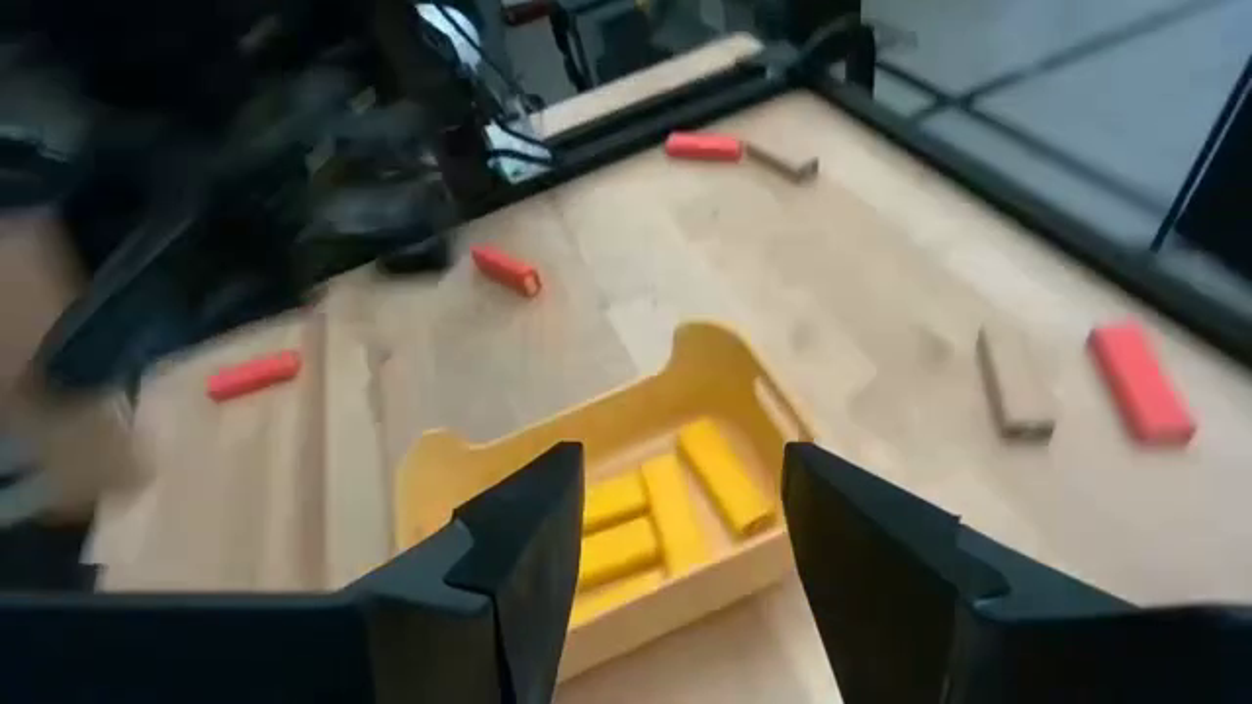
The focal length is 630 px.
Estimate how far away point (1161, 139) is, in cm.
174.7
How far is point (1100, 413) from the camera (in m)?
0.349
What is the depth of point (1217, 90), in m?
1.841
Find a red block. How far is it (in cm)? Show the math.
Location: (1155, 411)
Endpoints: (1106, 327), (1172, 442)
Span in the image = sqrt((1172 - 1106)**2 + (442 - 327)**2) = 133 px
Real span ~ 7.5 cm
Distance = focal length * real span / span in the image = 630 * 7.5 / 133 = 35.5 cm
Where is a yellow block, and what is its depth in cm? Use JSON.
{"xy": [746, 507], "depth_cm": 34.1}
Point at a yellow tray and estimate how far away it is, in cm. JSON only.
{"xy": [715, 384], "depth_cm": 37.8}
